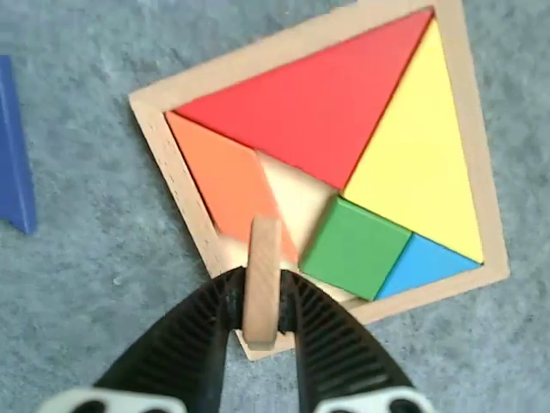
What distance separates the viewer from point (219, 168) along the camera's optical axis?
14.6 cm

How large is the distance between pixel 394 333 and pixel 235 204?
9.9 centimetres

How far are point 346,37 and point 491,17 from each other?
0.056 meters

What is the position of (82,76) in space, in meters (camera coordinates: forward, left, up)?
(0.143, 0.074, 0.048)

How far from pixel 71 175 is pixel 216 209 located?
0.195ft

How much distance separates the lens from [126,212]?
160 mm

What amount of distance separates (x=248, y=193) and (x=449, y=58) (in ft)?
0.285

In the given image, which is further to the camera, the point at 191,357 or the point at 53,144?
the point at 53,144

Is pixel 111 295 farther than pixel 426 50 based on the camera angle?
Yes

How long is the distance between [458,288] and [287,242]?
77mm

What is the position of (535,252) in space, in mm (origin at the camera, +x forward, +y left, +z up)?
(173, -112, -20)

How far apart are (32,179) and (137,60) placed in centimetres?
6.4

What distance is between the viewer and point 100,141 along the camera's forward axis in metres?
0.151

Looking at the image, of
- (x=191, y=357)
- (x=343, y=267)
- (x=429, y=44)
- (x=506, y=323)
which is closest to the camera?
(x=191, y=357)

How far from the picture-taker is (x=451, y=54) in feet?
0.450

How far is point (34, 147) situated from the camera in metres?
0.150

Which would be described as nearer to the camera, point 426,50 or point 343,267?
point 426,50

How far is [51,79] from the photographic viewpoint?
14.3cm

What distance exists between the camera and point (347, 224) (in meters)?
0.154

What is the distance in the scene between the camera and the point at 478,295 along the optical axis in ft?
0.587

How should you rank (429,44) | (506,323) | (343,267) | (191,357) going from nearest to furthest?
(191,357) < (429,44) < (343,267) < (506,323)

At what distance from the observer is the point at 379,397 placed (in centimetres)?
7.6

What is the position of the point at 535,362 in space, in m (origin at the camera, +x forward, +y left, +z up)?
(0.192, -0.125, -0.077)
